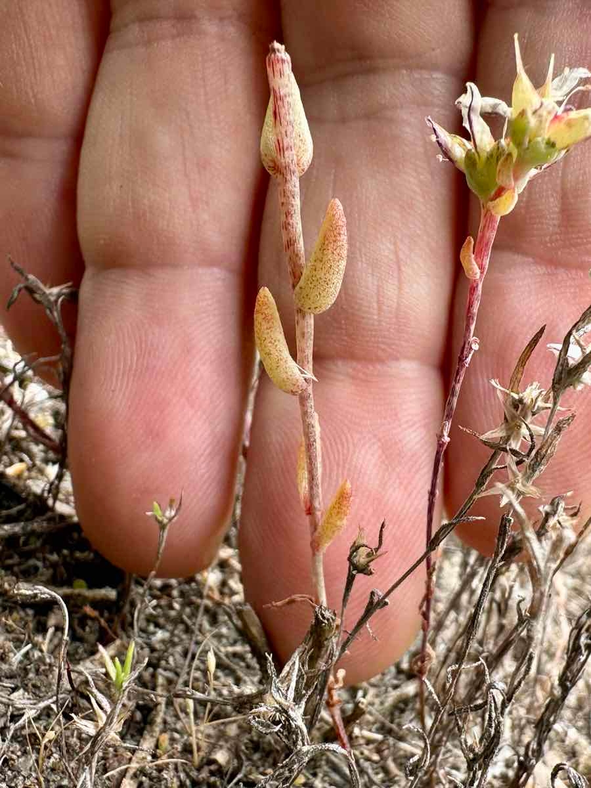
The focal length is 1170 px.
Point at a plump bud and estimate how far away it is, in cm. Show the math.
Position in the image: (284, 117)
Opposite edges: (275, 42), (283, 173)
Apparent span = sqrt((283 - 275)^2 + (173 - 42)^2) = 131 px
Real span ≈ 1.2 cm
Depth = focal length * real span / apparent span = 1170 * 1.2 / 131 = 10.7 cm
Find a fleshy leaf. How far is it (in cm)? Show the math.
Position in the image: (324, 264)
Opposite edges: (311, 312), (339, 202)
Apparent span = sqrt((339 - 311)^2 + (312 - 202)^2) = 114 px
Real span ≈ 1.1 cm
Depth = focal length * real span / apparent span = 1170 * 1.1 / 114 = 11.3 cm
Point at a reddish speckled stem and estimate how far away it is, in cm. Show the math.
Position in the image: (298, 264)
Opposite edges: (274, 43), (322, 603)
Apparent span = sqrt((322 - 274)^2 + (603 - 43)^2) = 562 px
Real span ≈ 5.5 cm
Depth = focal length * real span / apparent span = 1170 * 5.5 / 562 = 11.5 cm
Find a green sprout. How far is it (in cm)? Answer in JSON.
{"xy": [117, 667], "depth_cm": 12.3}
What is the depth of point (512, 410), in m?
0.111
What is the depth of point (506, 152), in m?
0.104
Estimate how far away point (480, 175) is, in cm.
10.7
